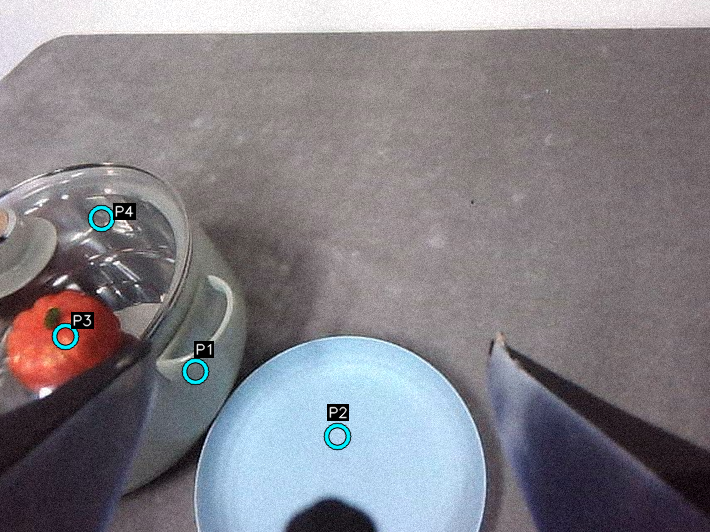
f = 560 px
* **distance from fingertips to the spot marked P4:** 38.6 cm
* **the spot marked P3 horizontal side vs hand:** left
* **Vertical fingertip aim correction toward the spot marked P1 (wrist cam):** down
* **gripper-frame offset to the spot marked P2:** right: 1.2 cm; down: 20.9 cm; forward: 22.2 cm
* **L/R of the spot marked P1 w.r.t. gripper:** left
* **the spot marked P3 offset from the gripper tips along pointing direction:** 23.6 cm
